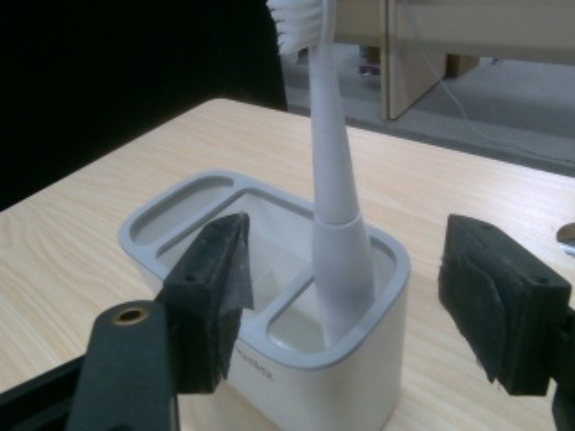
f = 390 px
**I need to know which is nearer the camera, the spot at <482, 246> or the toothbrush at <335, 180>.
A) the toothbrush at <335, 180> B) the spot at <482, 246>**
B

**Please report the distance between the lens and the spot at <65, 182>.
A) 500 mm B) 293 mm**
A

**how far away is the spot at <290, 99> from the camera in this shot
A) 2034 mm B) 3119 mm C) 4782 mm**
A

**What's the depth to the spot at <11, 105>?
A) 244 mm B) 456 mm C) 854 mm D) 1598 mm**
C

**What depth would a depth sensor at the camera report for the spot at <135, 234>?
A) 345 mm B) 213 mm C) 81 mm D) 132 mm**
B

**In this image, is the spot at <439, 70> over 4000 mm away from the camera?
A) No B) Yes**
A

